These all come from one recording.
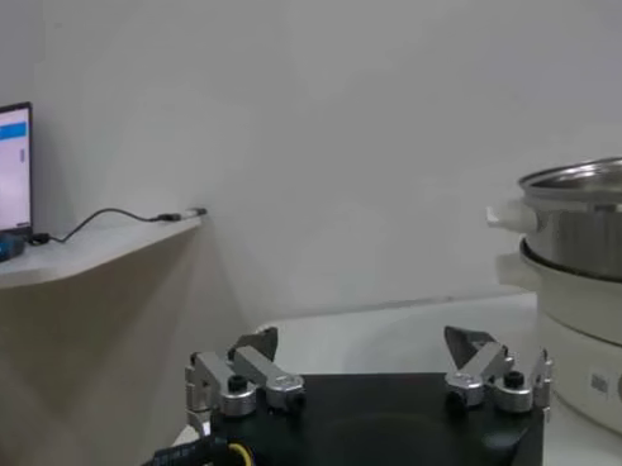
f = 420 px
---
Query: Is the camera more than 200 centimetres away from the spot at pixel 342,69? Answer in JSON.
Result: {"answer": false}
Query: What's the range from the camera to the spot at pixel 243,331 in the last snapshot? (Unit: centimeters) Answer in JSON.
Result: {"answer_cm": 80.5}
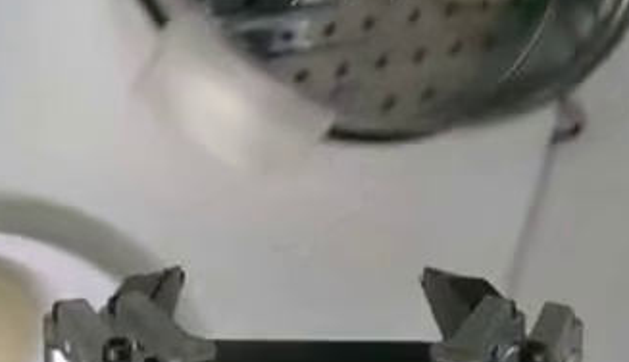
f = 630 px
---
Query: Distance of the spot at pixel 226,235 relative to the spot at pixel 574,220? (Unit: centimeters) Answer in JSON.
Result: {"answer_cm": 29.8}
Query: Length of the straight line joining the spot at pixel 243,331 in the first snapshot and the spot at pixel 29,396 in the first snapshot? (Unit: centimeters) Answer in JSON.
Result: {"answer_cm": 53.5}
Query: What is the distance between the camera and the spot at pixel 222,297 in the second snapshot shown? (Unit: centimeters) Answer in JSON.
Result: {"answer_cm": 45.6}
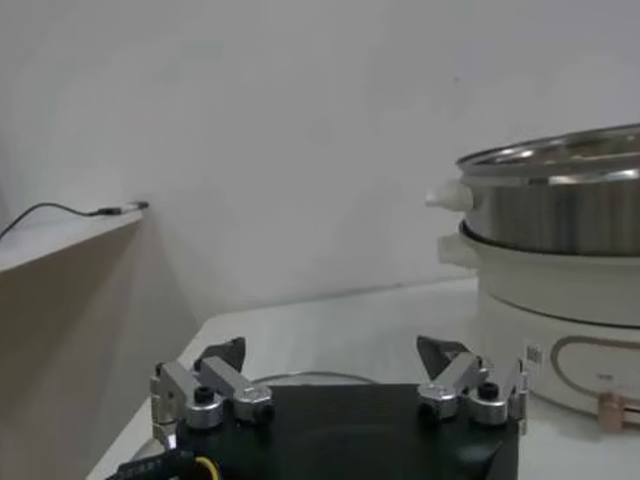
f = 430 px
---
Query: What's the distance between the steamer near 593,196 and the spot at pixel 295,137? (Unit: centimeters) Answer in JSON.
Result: {"answer_cm": 48.6}
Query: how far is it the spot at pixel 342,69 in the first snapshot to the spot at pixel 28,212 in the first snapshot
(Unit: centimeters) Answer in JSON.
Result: {"answer_cm": 60.5}
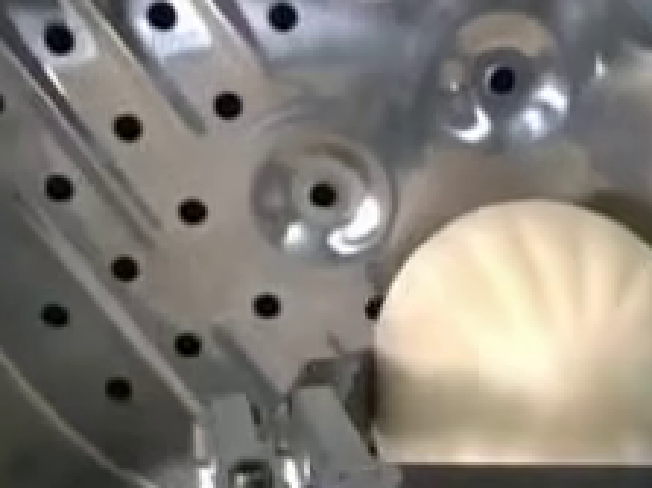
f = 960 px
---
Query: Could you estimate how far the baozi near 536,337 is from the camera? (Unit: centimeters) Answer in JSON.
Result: {"answer_cm": 21.7}
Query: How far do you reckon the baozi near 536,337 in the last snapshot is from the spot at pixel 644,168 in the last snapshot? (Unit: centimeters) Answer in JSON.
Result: {"answer_cm": 4.9}
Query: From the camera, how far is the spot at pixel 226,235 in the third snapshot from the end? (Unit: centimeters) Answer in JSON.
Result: {"answer_cm": 45.9}
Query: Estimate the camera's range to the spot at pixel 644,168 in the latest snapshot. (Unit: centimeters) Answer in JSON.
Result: {"answer_cm": 22.3}
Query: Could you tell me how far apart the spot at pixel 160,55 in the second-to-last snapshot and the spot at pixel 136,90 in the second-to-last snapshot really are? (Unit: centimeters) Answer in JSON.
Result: {"answer_cm": 7.3}
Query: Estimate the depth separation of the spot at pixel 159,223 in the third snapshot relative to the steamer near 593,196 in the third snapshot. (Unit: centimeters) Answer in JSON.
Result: {"answer_cm": 45.2}
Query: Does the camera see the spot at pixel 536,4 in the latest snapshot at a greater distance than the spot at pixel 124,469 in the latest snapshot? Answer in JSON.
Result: {"answer": false}
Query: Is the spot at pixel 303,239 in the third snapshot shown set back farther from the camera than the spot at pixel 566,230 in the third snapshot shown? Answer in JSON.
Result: {"answer": true}
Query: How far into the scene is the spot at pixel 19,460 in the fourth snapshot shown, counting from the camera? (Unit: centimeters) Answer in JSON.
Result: {"answer_cm": 24.5}
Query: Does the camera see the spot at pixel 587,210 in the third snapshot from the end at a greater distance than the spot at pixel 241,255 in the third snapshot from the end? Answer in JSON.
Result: {"answer": true}
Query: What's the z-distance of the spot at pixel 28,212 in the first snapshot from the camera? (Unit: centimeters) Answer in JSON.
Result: {"answer_cm": 77.0}
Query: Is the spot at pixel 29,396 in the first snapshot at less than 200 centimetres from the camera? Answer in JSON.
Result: {"answer": true}
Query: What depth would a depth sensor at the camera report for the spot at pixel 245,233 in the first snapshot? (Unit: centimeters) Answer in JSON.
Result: {"answer_cm": 76.8}
